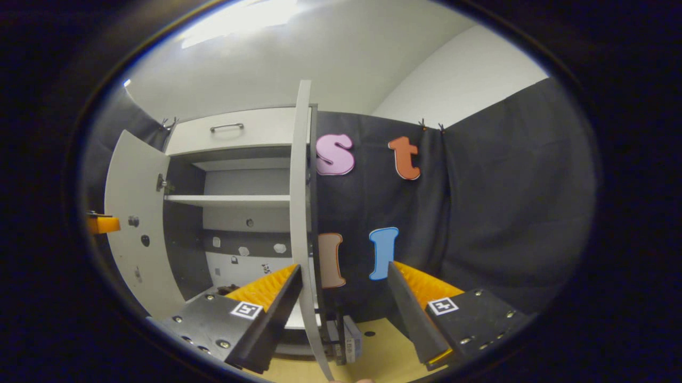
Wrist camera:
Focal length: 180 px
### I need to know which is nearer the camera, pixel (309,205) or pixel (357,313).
pixel (309,205)

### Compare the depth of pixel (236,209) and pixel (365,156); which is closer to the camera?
pixel (236,209)

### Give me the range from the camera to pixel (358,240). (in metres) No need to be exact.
0.72

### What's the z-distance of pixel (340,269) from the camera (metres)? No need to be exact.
0.70

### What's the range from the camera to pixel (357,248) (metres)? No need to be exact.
0.72

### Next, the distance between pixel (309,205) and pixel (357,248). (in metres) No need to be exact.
0.43

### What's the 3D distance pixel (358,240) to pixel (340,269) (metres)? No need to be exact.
0.17

